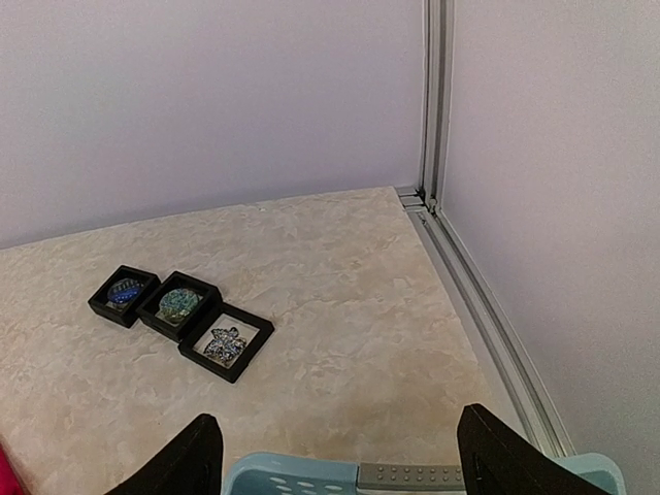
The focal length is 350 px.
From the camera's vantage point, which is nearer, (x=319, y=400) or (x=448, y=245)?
(x=319, y=400)

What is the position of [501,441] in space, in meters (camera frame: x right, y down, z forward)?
(0.040, 0.046, 0.067)

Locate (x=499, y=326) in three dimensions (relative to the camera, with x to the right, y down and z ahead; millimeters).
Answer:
(172, 81, 328)

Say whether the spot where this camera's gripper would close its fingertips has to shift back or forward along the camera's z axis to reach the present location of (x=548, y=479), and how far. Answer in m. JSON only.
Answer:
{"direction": "back", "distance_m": 0.042}

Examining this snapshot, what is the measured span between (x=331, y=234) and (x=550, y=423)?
1.062ft

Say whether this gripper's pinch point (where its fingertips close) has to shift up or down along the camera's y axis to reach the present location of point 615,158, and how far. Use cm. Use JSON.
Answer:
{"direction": "up", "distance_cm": 11.4}

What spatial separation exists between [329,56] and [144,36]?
253mm

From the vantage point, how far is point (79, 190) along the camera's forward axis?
476 mm

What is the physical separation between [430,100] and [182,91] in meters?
0.344

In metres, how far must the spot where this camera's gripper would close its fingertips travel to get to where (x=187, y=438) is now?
0.042

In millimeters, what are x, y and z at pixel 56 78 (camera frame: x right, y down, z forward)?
(-408, -249, 364)

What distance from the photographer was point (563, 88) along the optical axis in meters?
0.219

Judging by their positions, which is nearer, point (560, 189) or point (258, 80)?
point (560, 189)

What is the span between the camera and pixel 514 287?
0.340m

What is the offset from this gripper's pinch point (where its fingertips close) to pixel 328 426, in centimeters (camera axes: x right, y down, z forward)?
(-0.4, 8.5, 15.4)

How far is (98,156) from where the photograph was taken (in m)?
0.450

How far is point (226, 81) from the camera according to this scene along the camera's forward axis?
42.0 cm

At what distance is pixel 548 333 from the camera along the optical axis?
277 millimetres

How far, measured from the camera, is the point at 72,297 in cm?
37.1

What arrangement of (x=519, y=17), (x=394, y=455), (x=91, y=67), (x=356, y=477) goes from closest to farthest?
(x=356, y=477)
(x=394, y=455)
(x=519, y=17)
(x=91, y=67)

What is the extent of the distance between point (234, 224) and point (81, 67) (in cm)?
33.3

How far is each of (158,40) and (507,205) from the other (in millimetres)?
477

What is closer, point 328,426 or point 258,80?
point 328,426

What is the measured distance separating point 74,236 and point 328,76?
0.485 meters

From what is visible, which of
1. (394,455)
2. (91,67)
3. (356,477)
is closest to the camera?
(356,477)

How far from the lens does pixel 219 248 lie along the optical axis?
433 mm

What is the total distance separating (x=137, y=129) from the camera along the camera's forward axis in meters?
0.439
